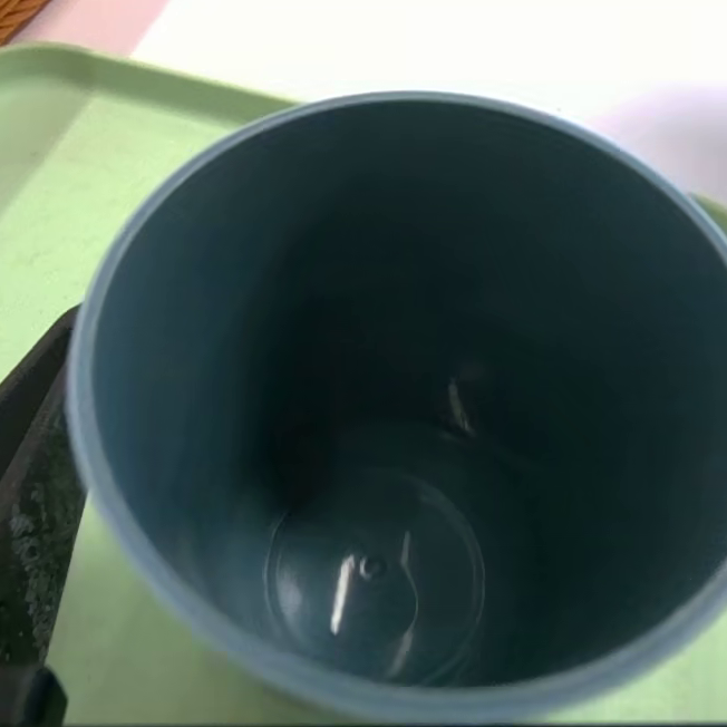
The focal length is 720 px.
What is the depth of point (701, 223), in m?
0.075
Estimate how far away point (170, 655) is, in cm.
15.2
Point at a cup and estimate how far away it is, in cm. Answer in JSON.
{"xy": [428, 407], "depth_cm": 14.3}
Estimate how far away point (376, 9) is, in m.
0.276
